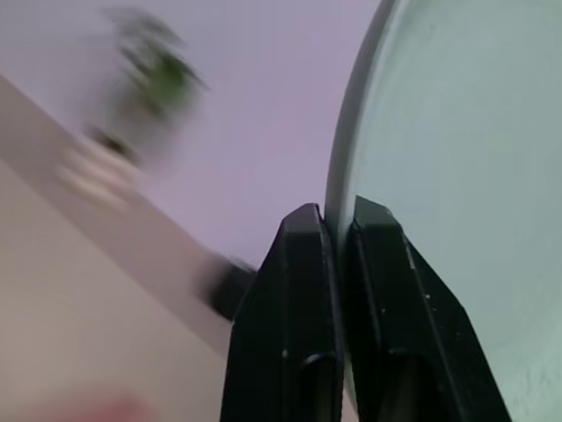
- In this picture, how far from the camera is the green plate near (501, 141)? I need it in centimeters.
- Approximately 13.2 cm.
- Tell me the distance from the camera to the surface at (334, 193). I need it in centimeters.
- Approximately 8.2 cm.
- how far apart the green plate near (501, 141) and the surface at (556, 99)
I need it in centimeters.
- Approximately 3.2 cm.
